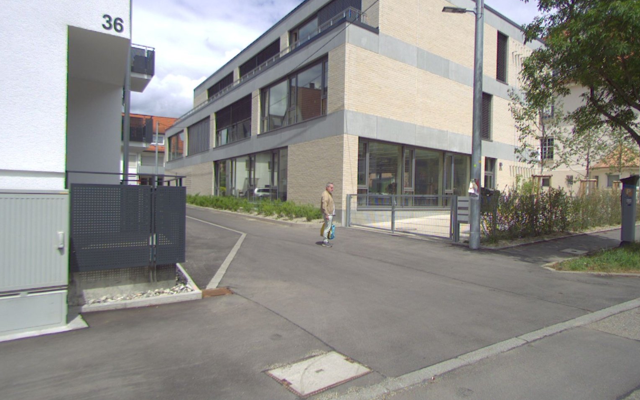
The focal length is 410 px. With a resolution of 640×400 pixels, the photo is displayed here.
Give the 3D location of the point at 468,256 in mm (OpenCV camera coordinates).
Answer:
(3396, 1242, 9464)

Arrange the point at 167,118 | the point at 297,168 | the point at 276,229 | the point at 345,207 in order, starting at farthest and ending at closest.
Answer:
the point at 167,118
the point at 297,168
the point at 345,207
the point at 276,229

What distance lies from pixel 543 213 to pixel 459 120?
9.23m

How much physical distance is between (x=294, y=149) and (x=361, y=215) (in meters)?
5.17

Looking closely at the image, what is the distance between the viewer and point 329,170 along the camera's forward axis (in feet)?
57.3

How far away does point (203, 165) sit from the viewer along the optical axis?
3344 cm

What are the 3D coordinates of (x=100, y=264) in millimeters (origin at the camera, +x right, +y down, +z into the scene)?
(-2672, 757, 5064)

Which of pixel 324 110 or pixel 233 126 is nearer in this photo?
pixel 324 110

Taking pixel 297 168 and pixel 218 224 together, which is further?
pixel 297 168

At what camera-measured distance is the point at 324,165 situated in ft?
58.5

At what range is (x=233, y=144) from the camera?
2755 centimetres

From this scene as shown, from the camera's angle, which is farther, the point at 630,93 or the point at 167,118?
the point at 167,118

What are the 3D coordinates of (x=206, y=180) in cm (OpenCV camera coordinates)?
(-895, -149, 3275)

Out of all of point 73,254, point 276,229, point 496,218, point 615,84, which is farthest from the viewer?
point 276,229

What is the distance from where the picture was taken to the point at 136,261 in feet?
17.7

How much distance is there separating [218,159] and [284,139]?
427 inches

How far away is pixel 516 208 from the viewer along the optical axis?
11800 millimetres

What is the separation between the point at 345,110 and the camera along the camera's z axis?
1662 cm

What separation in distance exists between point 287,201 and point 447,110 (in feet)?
30.4

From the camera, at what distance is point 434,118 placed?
66.5 feet

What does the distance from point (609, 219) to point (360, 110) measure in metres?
11.0

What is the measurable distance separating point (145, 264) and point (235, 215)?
16.4 m

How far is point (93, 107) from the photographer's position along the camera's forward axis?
23.5 ft
